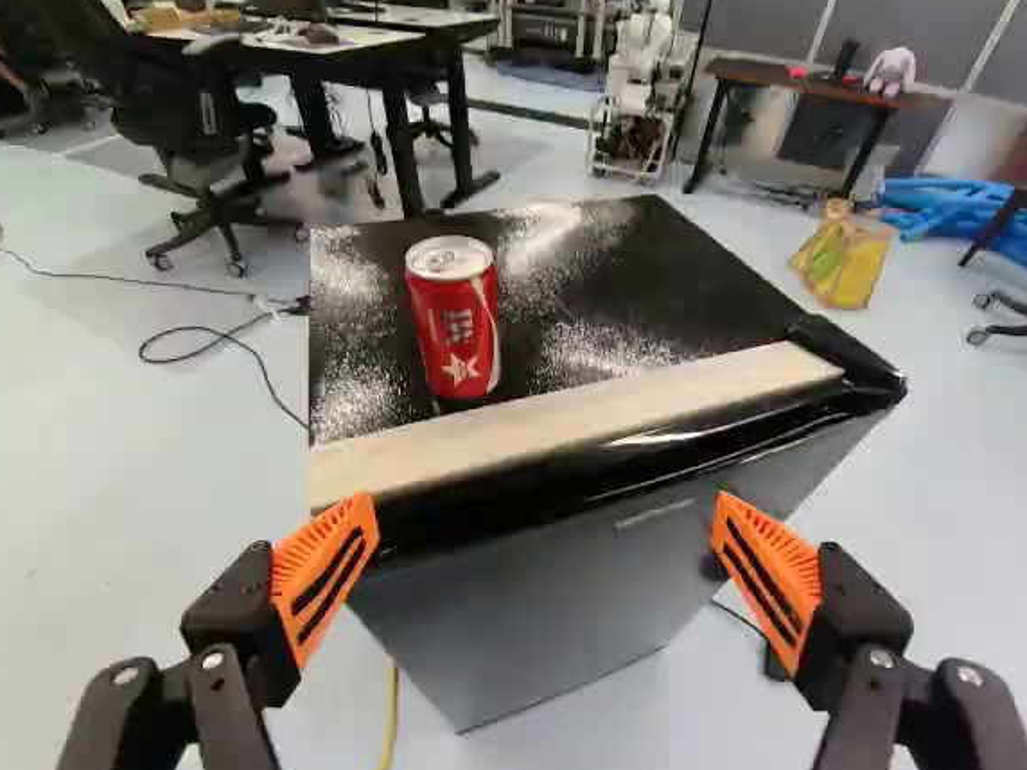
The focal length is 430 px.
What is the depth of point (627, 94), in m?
2.509
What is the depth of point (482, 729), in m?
0.818
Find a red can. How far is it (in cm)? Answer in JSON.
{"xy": [455, 318], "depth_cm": 28.2}
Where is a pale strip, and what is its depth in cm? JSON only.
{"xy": [580, 424], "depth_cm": 31.6}
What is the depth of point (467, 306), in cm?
27.7
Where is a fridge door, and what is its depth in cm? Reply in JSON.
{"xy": [544, 593], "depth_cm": 39.6}
